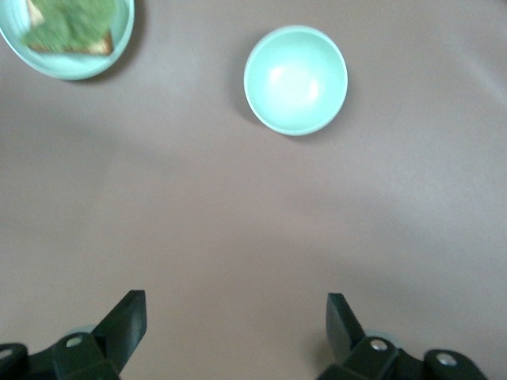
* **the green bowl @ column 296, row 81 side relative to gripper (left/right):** Right
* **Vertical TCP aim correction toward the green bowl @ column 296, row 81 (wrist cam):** Up
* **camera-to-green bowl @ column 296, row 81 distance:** 44.3 centimetres
